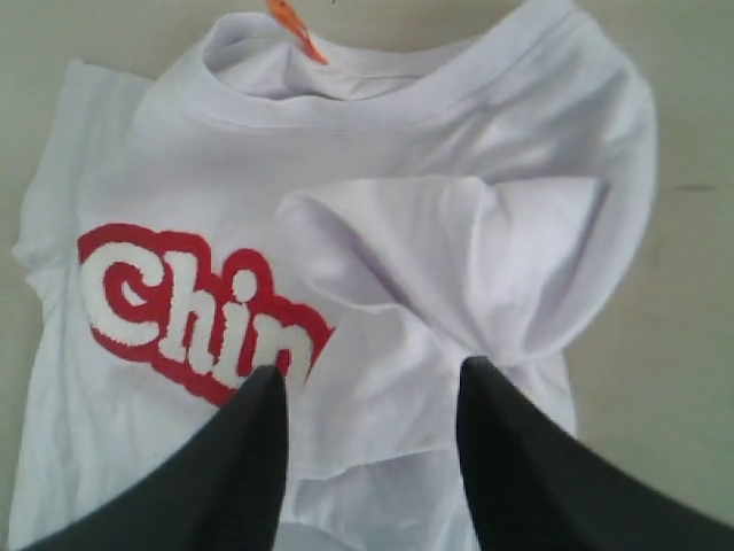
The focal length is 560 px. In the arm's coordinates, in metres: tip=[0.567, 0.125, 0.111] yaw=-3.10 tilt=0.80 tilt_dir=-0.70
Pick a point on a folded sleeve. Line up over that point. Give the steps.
Folded sleeve: at (459, 254)
Going straight down, the gripper lands at: (527, 385)
Offset right in the image ~ -0.006 m
Offset up in the image ~ 0.040 m
Image right, in the arm's axes = (cos(yaw), sin(yaw)) = (cos(-3.10), sin(-3.10)) = (-0.999, -0.042)
Image up, in the arm's axes = (-sin(yaw), cos(yaw)) = (0.042, -0.999)
Move = offset right * image right + offset up * image up = -0.006 * (-0.999, -0.042) + 0.040 * (0.042, -0.999) = (0.008, -0.040) m
New position = tip + move = (0.567, 0.125) + (0.008, -0.040) = (0.575, 0.085) m
Distance to move = sqrt(0.008**2 + (-0.040)**2) = 0.041 m
Lined up to begin with (within 0.02 m)? 0.041 >= 0.02, so no
